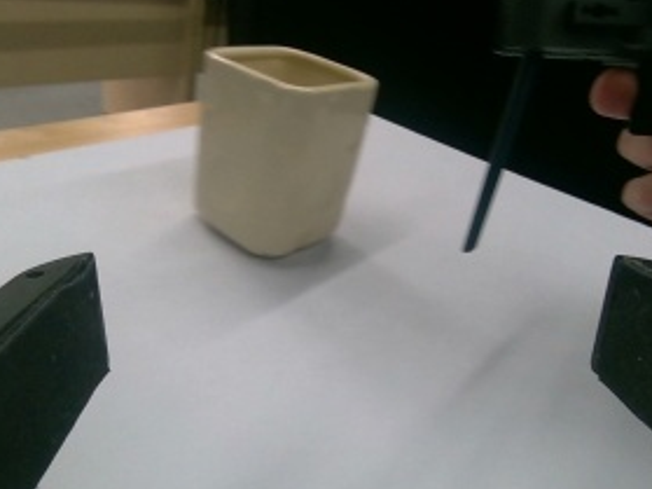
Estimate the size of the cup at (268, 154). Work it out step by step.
Physical size ≈ 13.5 cm
Edges: (243, 246), (297, 50)
Size in pixels = √((297 − 243)² + (246 − 50)²) = 203 px
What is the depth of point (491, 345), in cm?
29.3
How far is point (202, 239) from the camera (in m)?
0.326
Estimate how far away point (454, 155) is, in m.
0.549
